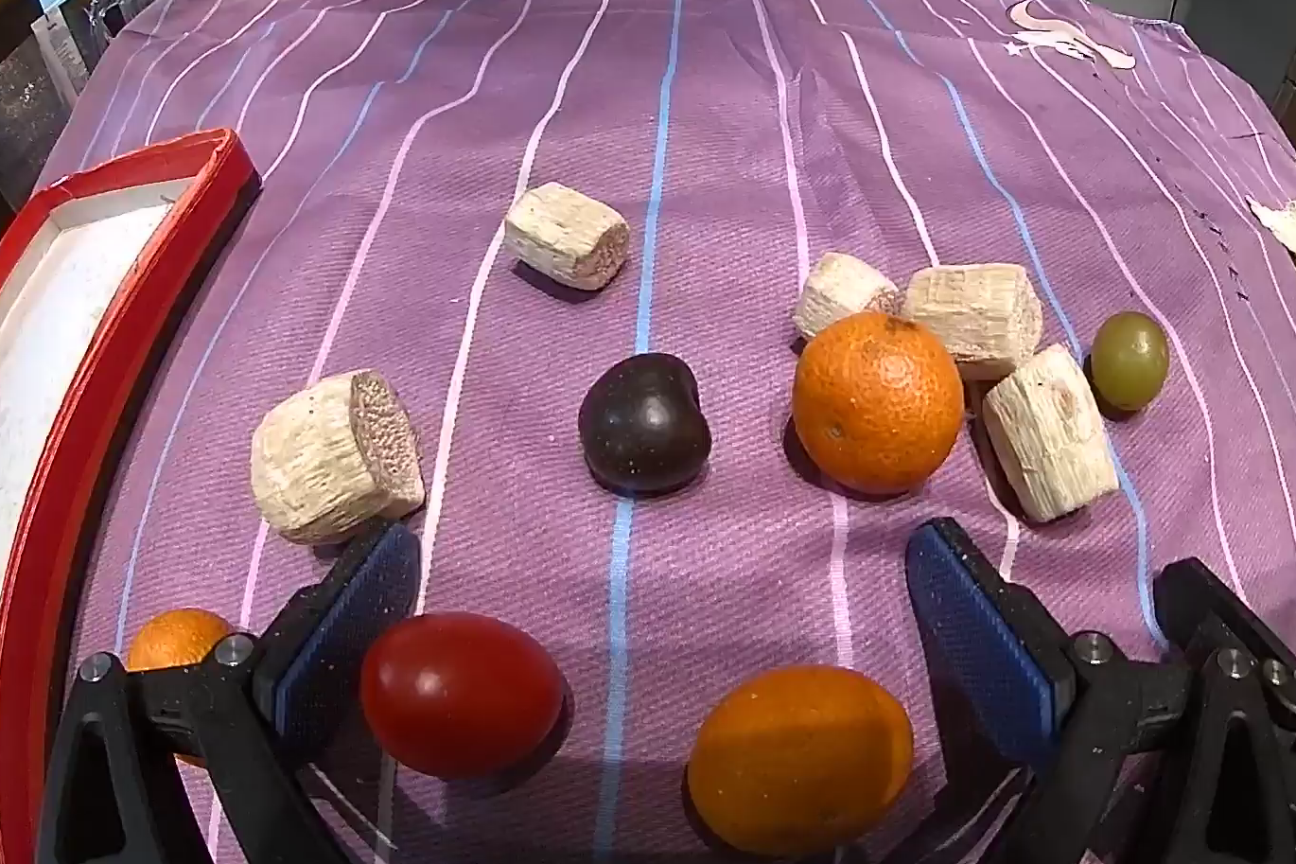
As seen in the photo, which lies farther from the camera: the dark plum at x=643, y=432 or the purple striped cloth at x=774, y=94?
Answer: The purple striped cloth.
i need the depth for the green grape at x=1131, y=342
In cm, please. Round it.
Answer: Approximately 12 cm.
With the gripper opened to 4.6 cm, will the dark plum at x=643, y=432 fit between the fingers?
Answer: Yes.
